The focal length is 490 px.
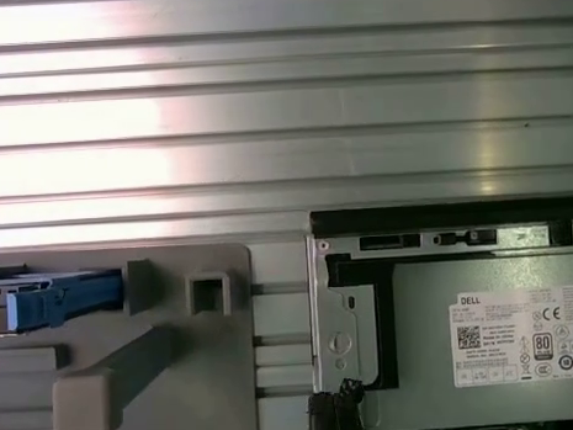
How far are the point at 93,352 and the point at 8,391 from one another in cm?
6.9

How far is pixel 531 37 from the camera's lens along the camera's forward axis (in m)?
0.38

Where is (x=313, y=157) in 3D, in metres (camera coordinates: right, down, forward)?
(0.021, -0.045, 0.381)

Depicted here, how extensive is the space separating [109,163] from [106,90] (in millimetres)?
57

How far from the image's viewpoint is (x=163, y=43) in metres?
0.39

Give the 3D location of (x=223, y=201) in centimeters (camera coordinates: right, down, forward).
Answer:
(-4.8, -1.0, 38.1)

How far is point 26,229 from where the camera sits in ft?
1.26

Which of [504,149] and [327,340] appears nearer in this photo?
[327,340]

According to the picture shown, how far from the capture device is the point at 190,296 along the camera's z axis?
13.09 inches

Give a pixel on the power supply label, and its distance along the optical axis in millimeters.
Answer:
[539,336], 216 millimeters

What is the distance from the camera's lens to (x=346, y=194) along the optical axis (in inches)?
14.91

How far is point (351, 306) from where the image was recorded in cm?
20.6

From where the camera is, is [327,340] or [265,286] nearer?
[327,340]

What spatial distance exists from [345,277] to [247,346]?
0.607ft

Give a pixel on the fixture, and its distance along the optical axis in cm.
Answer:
(106, 378), 23.5 cm

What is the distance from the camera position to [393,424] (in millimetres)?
215

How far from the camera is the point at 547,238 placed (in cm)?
21.0

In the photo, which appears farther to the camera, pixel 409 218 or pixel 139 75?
pixel 139 75
